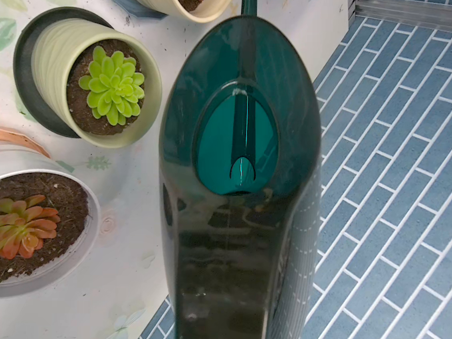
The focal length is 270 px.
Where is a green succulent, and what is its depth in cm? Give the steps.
Position in the image: (113, 81)
Edges: (98, 118), (128, 57)
Size in the image = √((128 − 98)² + (118 − 57)²) = 68 px
Real size ≈ 6.5 cm
Depth = focal length × real size ÷ size in the image = 270 × 6.5 ÷ 68 = 25.8 cm
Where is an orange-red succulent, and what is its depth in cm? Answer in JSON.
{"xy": [19, 229], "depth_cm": 25.0}
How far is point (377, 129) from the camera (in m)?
0.627
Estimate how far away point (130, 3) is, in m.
0.315
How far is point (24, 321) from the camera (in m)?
0.443
